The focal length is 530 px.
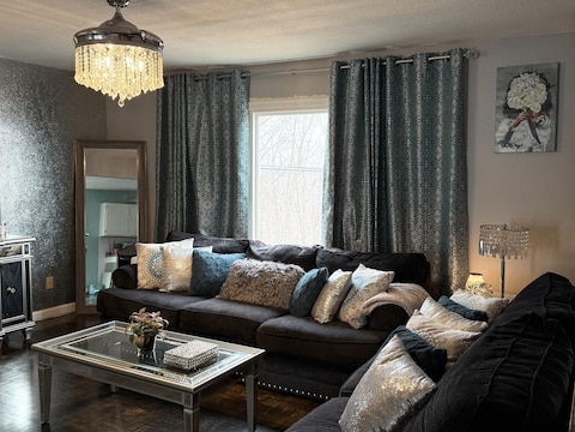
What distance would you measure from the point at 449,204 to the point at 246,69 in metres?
2.33

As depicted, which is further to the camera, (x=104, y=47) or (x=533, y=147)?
(x=533, y=147)

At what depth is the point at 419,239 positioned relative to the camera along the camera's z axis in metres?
4.20

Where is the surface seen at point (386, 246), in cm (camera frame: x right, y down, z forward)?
(82, 25, 438)

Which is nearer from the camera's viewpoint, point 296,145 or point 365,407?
point 365,407

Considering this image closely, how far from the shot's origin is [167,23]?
361 cm

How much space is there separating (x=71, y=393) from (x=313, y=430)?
87.4 inches

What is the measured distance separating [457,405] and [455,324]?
1.28 metres

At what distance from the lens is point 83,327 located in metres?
5.20

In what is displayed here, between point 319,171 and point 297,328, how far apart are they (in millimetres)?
1723

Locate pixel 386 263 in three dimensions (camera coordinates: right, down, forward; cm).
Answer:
(75, 36, 402)

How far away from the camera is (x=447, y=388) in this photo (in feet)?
4.88

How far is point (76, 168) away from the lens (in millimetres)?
5640

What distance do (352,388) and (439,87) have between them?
2527 millimetres

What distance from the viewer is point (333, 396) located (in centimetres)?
338

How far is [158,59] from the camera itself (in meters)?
3.05

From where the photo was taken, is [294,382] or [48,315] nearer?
[294,382]

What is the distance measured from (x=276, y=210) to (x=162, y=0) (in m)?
2.38

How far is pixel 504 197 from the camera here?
3926 mm

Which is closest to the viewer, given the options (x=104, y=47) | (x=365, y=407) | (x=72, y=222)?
(x=365, y=407)

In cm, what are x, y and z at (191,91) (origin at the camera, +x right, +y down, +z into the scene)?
(-96, -123, 533)

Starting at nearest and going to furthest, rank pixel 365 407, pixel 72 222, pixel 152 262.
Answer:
1. pixel 365 407
2. pixel 152 262
3. pixel 72 222

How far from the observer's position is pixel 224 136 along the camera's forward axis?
203 inches
